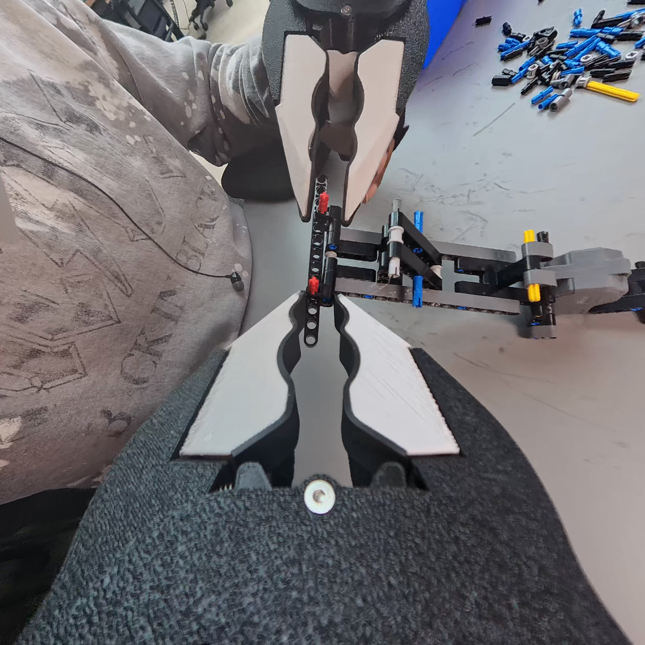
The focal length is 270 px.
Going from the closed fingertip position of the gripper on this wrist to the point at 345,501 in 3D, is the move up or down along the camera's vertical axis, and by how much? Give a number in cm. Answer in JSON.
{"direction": "down", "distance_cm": 4.8}

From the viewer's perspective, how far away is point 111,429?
0.230 meters

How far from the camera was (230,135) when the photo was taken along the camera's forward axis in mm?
371

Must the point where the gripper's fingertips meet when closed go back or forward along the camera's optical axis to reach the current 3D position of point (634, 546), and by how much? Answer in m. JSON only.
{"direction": "back", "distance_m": 0.018}

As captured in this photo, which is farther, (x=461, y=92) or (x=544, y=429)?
(x=461, y=92)

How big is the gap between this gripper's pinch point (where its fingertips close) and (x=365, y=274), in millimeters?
28

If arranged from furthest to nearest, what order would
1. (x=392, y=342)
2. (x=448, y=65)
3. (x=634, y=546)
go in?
(x=448, y=65)
(x=634, y=546)
(x=392, y=342)

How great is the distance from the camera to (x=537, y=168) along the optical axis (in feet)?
0.737

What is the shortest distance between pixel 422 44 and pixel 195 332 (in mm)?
280

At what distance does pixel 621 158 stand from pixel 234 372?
305mm

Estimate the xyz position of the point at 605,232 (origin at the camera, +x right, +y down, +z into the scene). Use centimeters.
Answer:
(19.6, -6.3, 18.8)

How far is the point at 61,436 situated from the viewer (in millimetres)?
206

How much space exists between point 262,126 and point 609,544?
18.28 inches

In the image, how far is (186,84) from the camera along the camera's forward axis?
318mm

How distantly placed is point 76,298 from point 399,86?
26.1 cm

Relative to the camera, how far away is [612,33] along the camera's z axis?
231 millimetres

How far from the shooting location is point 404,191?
278 mm

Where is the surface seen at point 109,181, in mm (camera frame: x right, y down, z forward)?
(-184, -122, 234)

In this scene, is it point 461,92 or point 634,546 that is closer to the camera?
point 634,546

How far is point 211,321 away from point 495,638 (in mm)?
291

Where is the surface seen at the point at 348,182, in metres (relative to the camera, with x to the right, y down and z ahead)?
(0.015, -0.080, 0.154)

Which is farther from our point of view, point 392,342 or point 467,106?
point 467,106

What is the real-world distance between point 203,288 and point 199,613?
0.287 meters

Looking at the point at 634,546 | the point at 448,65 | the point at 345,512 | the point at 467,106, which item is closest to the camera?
the point at 345,512

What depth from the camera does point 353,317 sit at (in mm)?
114

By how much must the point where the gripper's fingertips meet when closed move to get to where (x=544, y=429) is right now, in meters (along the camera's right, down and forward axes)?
(0.135, 0.080, 0.013)

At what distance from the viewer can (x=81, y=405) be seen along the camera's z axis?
0.209 m
